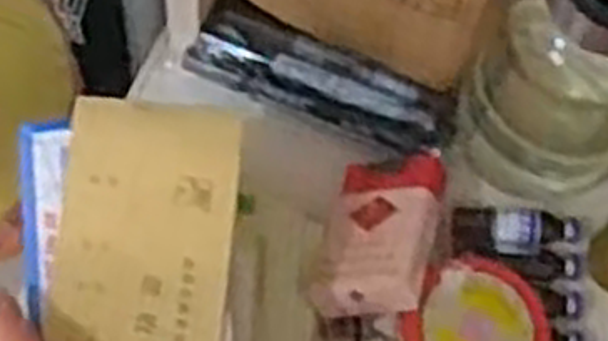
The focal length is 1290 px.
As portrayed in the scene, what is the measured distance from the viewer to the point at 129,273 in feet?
1.801

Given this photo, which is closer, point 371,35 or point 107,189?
point 107,189

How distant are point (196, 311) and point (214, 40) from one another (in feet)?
0.606

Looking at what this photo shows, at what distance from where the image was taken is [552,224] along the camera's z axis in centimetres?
67.5

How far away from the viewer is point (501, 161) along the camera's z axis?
667 millimetres

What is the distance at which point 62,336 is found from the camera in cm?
54.1

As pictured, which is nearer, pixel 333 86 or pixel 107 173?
pixel 107 173

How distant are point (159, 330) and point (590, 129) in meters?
0.237

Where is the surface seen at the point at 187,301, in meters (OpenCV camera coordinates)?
(-0.049, 0.055, 0.544)

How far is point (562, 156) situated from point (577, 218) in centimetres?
4.1

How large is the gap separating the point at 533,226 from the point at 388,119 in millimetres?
94

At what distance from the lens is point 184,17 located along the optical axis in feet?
2.164

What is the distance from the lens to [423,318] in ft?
2.066

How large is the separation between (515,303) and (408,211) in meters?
0.069

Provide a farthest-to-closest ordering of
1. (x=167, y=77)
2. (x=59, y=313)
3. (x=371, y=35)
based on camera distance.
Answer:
(x=167, y=77) → (x=371, y=35) → (x=59, y=313)

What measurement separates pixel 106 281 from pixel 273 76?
173 mm

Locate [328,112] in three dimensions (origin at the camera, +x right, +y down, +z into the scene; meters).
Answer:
(0.013, -0.030, 0.683)

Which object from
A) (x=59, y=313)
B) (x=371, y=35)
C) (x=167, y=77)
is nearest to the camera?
(x=59, y=313)

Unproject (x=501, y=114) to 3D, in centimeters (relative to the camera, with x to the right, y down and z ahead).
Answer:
(9.8, -2.8, 64.1)

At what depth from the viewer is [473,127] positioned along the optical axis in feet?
2.210

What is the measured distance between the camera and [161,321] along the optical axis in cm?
54.1

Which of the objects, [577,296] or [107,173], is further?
[577,296]

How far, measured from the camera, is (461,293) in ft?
2.092
